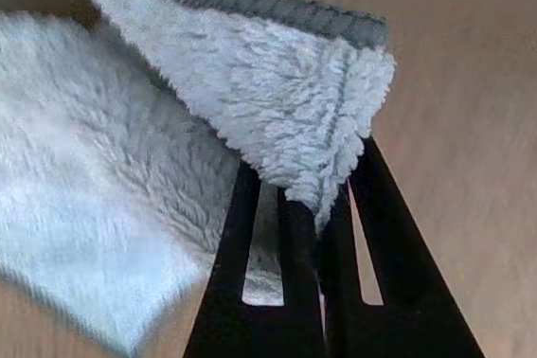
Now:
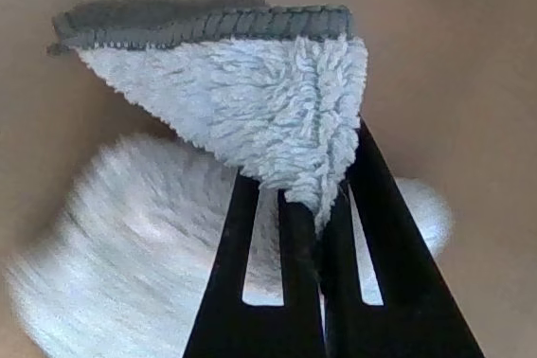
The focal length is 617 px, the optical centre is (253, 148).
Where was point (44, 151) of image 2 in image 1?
out of view
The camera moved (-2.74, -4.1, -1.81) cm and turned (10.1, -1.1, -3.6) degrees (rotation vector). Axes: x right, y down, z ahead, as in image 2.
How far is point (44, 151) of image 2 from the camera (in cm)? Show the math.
Same point in image 1: out of view, so can't triangulate
Depth ≈ 24.6 cm
